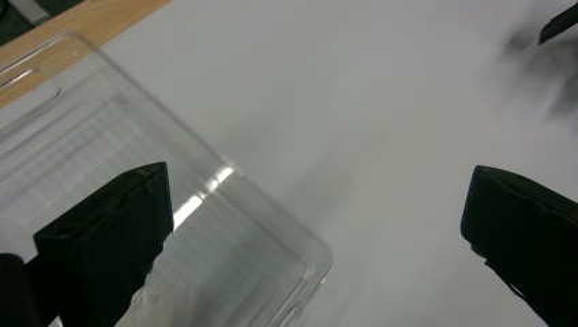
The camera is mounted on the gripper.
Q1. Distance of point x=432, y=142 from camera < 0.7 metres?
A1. yep

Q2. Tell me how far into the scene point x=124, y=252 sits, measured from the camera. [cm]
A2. 6.8 centimetres

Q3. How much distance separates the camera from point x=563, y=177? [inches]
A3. 11.5 inches

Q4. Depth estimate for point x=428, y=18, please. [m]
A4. 0.365 metres

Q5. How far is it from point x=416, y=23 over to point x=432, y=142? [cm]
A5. 16.3 centimetres

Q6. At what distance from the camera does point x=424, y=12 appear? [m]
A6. 0.368 metres

